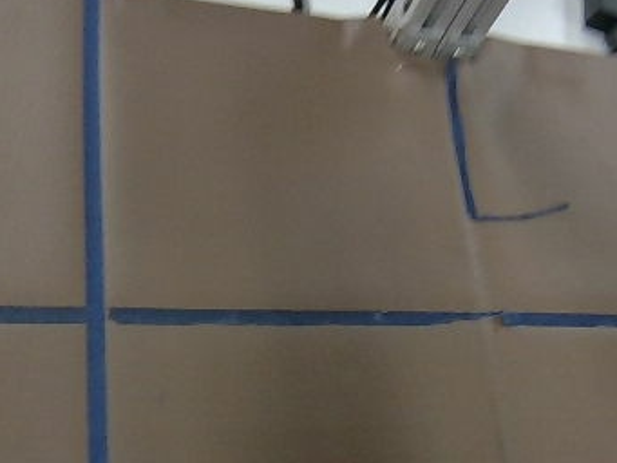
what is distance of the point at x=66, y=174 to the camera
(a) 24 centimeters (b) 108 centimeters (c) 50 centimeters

(c)

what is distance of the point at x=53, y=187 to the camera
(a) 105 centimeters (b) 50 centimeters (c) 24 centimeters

(b)

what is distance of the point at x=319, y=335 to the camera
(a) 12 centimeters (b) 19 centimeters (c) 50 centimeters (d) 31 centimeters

(c)

